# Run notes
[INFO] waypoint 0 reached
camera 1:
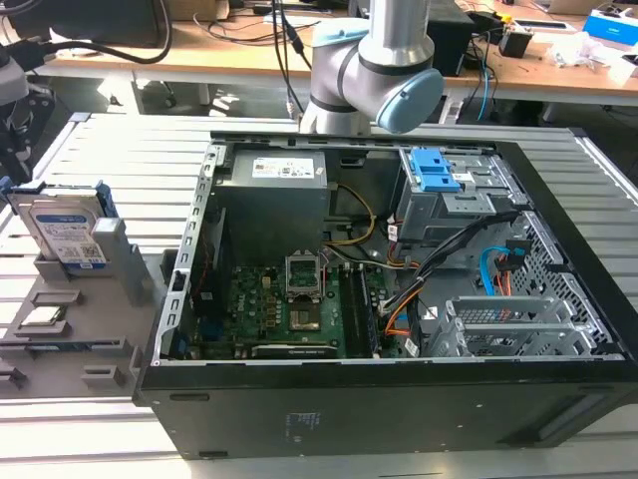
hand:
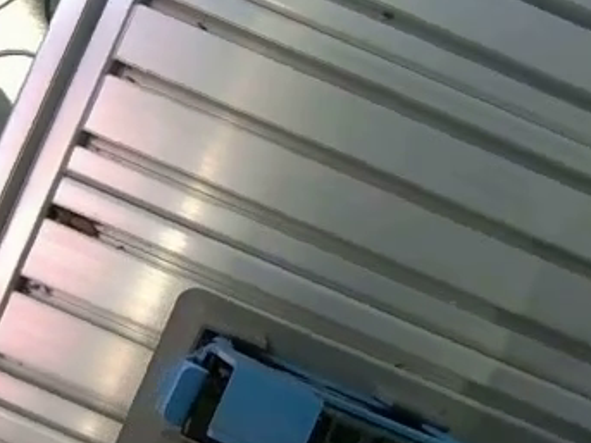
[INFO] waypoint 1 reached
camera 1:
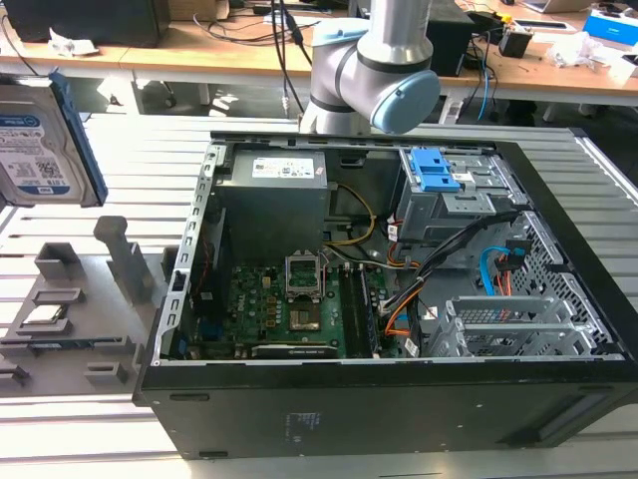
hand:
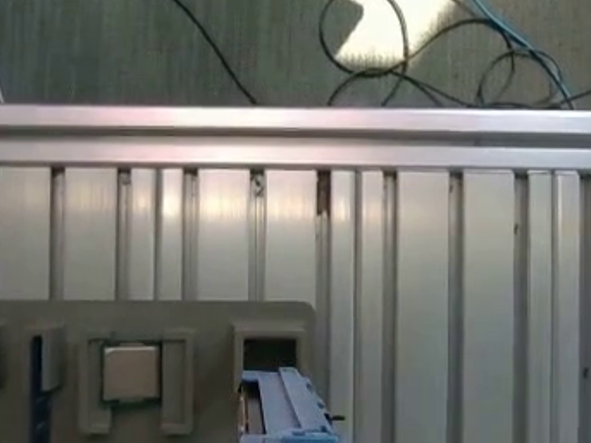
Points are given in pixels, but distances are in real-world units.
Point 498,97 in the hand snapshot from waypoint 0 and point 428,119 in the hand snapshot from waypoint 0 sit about 3.8cm from each other.
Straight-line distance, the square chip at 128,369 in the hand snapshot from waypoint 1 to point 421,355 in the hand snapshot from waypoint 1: 17.3cm.
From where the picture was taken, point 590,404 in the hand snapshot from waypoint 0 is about 35.0cm away.
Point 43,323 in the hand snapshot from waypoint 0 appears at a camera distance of 33.6cm.
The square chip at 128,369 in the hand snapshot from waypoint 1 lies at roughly 37.9cm from the camera.
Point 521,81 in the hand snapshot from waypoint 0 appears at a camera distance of 36.8cm.
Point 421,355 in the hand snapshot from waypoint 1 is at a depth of 41.2cm.
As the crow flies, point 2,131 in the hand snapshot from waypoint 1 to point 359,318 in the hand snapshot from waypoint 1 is 24.2cm.
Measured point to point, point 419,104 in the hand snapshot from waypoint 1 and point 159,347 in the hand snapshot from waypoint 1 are 100.5cm apart.
